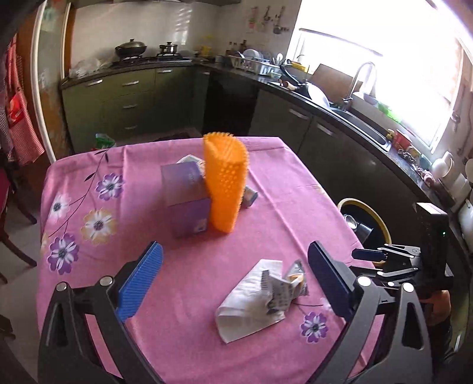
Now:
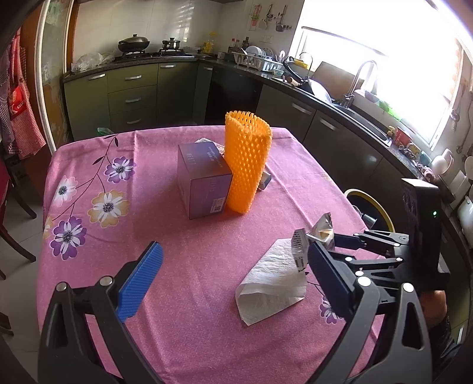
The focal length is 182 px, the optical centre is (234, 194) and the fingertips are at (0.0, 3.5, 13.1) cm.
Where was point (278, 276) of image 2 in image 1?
[257, 300]
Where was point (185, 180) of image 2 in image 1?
[166, 204]
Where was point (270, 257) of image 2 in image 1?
[251, 279]
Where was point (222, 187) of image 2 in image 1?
[203, 210]
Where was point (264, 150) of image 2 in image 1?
[241, 176]
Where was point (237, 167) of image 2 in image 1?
[216, 191]
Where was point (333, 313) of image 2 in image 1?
[315, 332]
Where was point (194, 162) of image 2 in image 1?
[174, 186]
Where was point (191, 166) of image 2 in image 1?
[171, 190]
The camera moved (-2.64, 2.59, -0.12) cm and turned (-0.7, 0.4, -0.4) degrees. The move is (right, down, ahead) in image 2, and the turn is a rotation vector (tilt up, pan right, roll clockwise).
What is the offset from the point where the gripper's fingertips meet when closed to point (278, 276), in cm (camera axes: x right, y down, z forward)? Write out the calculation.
Same point in image 1: (257, 300)
Lens distortion: too large to triangulate
Depth ~ 19.8 cm
Right of the camera ~ 5.3 cm
Down from the camera ~ 9.9 cm
Offset = (right, down, depth) - fingertips = (5.3, 9.9, 19.8) - (0.0, 3.5, 13.1) = (5.3, 6.4, 6.7) cm
Between the fingers? no
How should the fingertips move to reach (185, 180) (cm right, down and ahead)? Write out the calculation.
Same point in image 1: (166, 204)
Lens distortion: small
Corrected for the turn = (166, 204) rotated by (0.7, -0.4, 0.4) degrees = (165, 201)
Parallax in y = 201 - 180 = 21 px
Pixels from centre = 201 - 194 = 7 px
Depth = (focal length * move down - pixels from centre * move ahead) / parallax = (182 * 2.59 - 7 * (-0.12)) / 21 = (471.38 - (-0.84)) / 21 = 472.22 / 21 = 22.5 cm
Right of the camera = (x - centre x) * depth / focal length = (185 - 234) * 22.5 / 182 = -6.1 cm
Down from the camera = (y - centre y) * depth / focal length = (180 - 194) * 22.5 / 182 = -1.7 cm
Offset = (right, down, depth) - fingertips = (-6.1, -1.7, 22.5) - (0.0, 3.5, 13.1) = (-6.1, -5.2, 9.4) cm
Between the fingers? no
